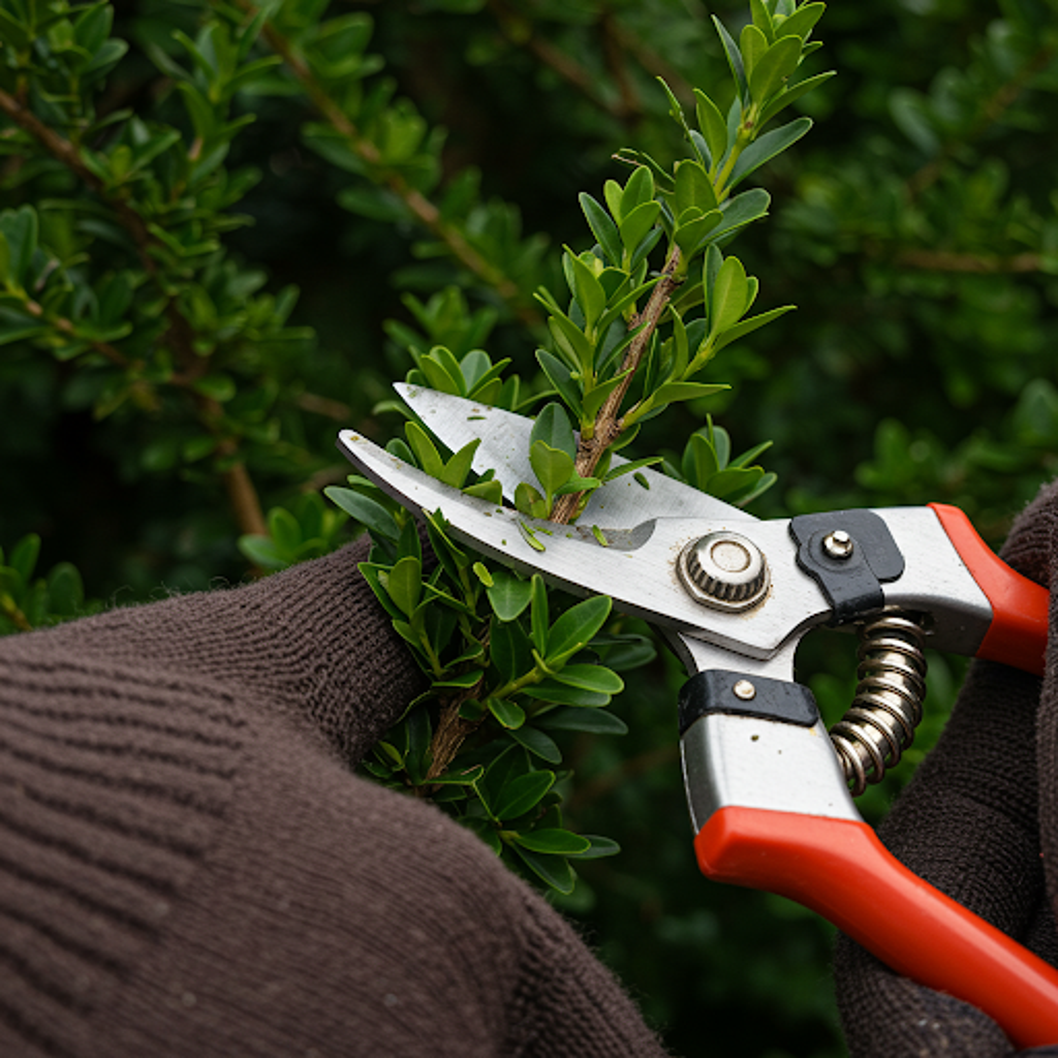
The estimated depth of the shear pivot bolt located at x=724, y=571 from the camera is 265 millimetres.
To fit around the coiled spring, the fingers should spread 11 millimetres.
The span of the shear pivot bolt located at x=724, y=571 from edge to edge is 16 millimetres.
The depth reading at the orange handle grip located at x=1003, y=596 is 277 millimetres.
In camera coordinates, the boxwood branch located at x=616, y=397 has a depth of 258 millimetres.
